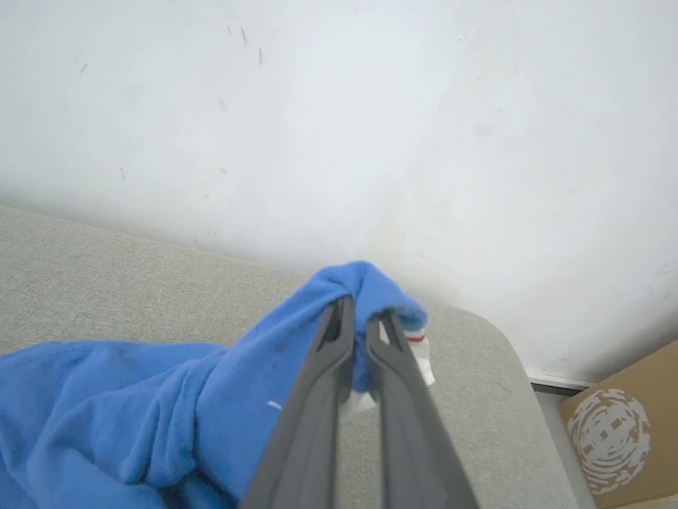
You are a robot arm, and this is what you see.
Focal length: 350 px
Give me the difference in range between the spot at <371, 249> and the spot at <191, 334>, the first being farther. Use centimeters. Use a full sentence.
Relative to the spot at <191, 334>, the spot at <371, 249> is further back by 20.3 cm.

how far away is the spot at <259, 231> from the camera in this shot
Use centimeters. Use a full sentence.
The spot at <259, 231> sits 52.6 cm from the camera.

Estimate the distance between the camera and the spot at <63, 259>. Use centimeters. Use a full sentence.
Seen from the camera, the spot at <63, 259> lies at a depth of 35.6 cm.

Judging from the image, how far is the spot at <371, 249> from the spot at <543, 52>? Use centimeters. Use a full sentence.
The spot at <371, 249> and the spot at <543, 52> are 31.6 cm apart.

